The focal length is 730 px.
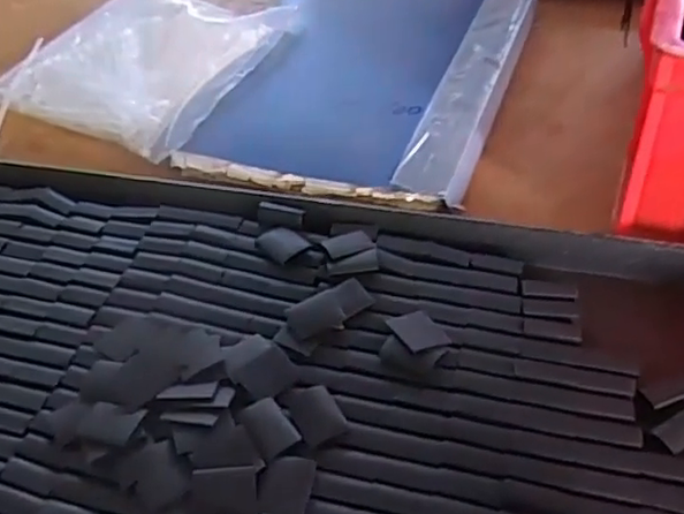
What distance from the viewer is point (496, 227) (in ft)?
1.57

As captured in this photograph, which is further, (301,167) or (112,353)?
(301,167)

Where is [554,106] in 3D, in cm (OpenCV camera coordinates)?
(17.3, -12.3, 60.0)

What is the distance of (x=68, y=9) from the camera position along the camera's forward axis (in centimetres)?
80.3

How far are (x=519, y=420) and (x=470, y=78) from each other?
12.20 inches

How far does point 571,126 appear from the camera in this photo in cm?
57.8

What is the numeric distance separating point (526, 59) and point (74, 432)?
488 mm

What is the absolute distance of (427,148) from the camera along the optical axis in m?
0.53

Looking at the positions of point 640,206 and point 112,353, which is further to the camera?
point 640,206

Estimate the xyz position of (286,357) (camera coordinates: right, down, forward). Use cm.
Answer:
(-3.2, 5.7, 41.3)

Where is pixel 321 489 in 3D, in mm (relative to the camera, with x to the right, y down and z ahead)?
(-10, 115, 360)

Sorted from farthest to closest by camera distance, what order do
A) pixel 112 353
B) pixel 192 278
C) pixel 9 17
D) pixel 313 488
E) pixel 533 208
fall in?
1. pixel 9 17
2. pixel 533 208
3. pixel 192 278
4. pixel 112 353
5. pixel 313 488

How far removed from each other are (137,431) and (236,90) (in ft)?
1.03

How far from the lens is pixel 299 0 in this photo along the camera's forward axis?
0.73m

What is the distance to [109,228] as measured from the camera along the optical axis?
506 mm

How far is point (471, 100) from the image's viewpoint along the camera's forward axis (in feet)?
1.87

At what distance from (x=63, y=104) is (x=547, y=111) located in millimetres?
403

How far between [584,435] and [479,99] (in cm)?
29.3

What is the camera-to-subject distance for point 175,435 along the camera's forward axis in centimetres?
37.4

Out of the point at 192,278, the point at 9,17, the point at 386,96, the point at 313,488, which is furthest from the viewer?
the point at 9,17

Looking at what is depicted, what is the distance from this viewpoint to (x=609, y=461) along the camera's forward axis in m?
0.36

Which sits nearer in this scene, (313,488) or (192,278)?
(313,488)

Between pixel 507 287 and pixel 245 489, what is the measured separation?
0.650 feet
